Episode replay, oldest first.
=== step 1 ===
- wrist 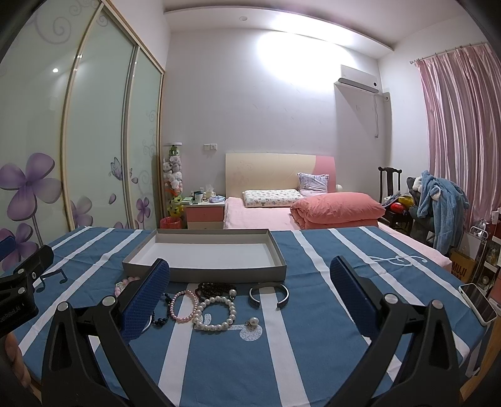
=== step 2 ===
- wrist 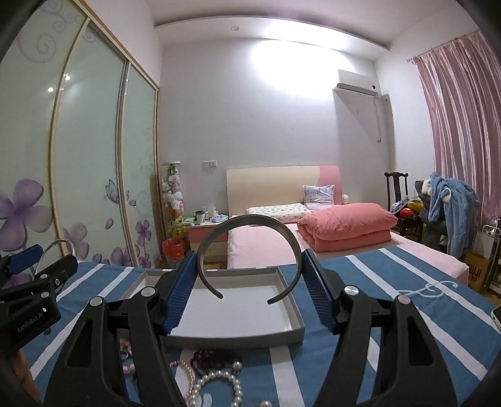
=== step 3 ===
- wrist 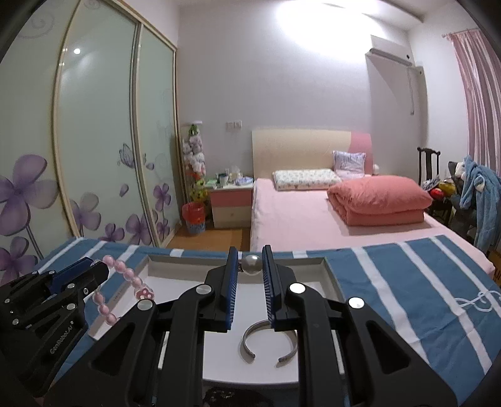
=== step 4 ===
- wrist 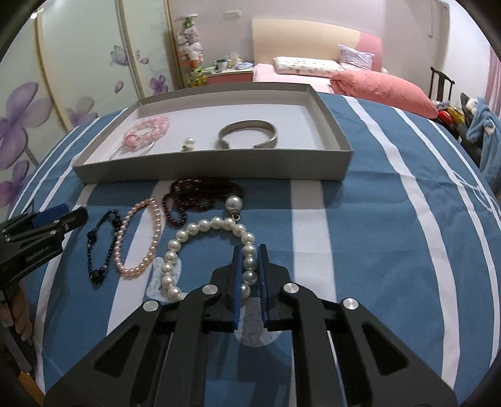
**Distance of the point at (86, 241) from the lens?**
0.14 meters.

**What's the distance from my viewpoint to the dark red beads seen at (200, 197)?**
0.16 meters.

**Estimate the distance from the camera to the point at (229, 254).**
0.13 meters.

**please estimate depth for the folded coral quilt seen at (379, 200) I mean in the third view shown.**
0.98 meters.

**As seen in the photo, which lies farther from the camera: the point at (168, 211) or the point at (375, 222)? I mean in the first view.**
The point at (168, 211).

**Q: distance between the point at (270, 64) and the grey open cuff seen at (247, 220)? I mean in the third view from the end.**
2.81 meters.

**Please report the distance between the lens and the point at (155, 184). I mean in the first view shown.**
2.23 meters.

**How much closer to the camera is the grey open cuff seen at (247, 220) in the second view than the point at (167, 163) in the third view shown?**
1.75 meters.

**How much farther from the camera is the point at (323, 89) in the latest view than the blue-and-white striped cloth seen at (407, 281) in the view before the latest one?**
0.92 meters.

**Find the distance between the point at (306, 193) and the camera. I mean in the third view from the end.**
2.29 meters.

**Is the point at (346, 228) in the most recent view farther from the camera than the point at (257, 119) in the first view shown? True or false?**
False.

